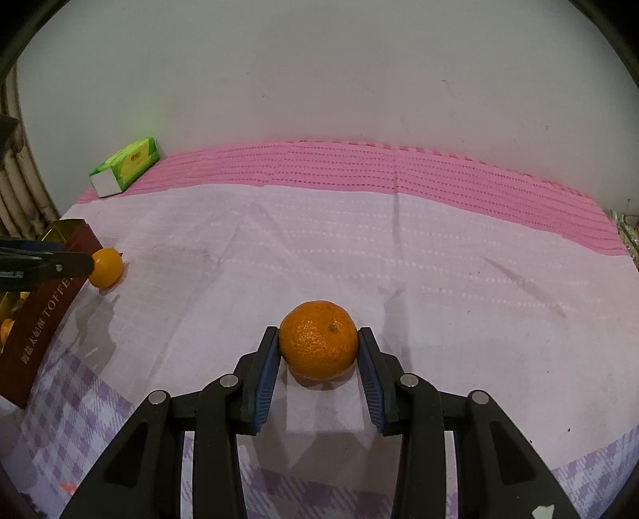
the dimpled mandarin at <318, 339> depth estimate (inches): 4.0
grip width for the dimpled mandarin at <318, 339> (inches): 1.4
